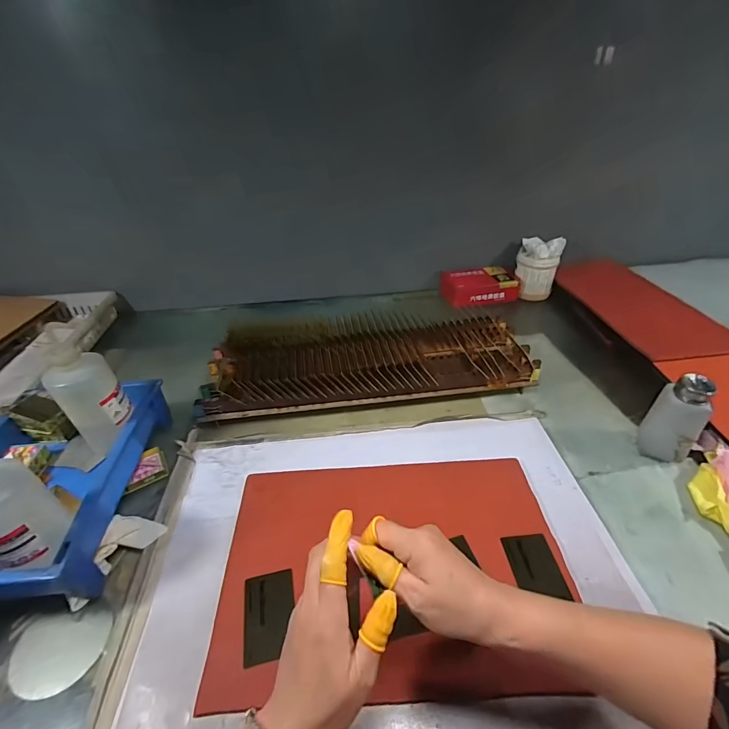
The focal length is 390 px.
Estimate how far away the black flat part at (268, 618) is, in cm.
40.9
